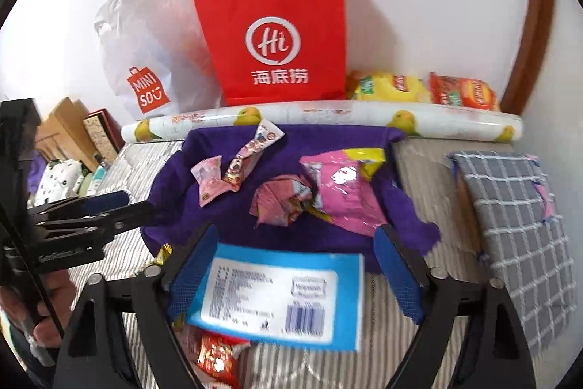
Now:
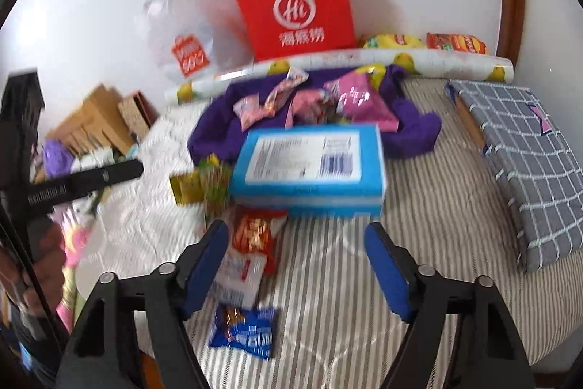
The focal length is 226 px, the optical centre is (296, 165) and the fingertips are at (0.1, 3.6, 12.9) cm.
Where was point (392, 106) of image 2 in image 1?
[383, 196]
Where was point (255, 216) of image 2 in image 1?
[216, 341]
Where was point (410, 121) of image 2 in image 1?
[402, 222]
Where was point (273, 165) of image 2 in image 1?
[231, 304]
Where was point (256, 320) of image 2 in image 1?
out of view
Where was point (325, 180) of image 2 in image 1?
[291, 338]
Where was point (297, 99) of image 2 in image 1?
[264, 194]
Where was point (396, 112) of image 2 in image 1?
[387, 207]
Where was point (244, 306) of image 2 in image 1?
out of view
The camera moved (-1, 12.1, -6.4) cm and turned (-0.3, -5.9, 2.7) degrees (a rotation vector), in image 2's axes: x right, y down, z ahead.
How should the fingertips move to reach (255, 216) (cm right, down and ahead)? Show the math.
Same point in image 1: (216, 341)
Lens distortion: too large to triangulate
Estimated depth ≈ 23.4 cm
Right of the camera ≈ -4.4 cm
Down from the camera ≈ 5.5 cm
Offset = (right, down, depth) − fingertips = (-4.4, 5.5, 23.4) − (0.1, 3.6, 12.9) = (-4.5, 1.9, 10.5) cm
Would closing now pinch that exact spot? no
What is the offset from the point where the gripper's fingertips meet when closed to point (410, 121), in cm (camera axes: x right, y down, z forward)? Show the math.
Same point in image 1: (402, 222)
Lens distortion: too large to triangulate
Estimated depth ≈ 26.6 cm
Right of the camera ≈ 15.0 cm
Down from the camera ≈ -5.7 cm
Offset = (right, down, depth) − fingertips = (15.0, -5.7, 26.6) − (0.1, 3.6, 12.9) = (14.9, -9.3, 13.7) cm
Would closing now pinch that exact spot? no
